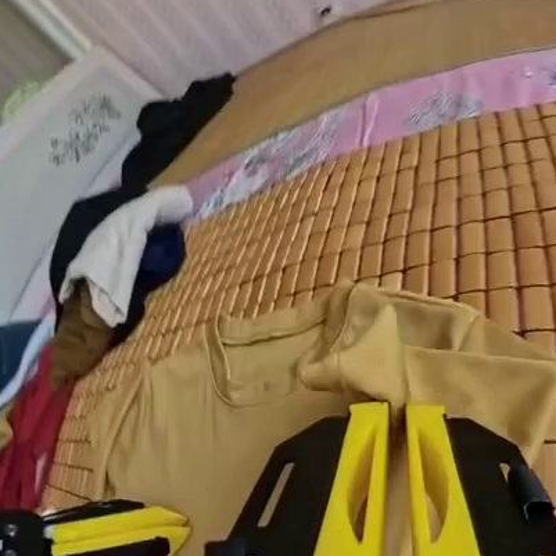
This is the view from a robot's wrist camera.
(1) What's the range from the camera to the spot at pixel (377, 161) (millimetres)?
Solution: Its depth is about 428 mm.
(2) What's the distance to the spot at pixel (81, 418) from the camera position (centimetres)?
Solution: Depth: 54.0 cm.
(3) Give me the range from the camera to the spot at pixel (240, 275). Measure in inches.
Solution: Somewhere near 17.7 in.
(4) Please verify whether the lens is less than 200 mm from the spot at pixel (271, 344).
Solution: no
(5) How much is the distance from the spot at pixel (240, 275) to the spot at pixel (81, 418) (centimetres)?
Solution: It's about 33.5 cm.
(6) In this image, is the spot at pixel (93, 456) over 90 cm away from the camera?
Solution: no
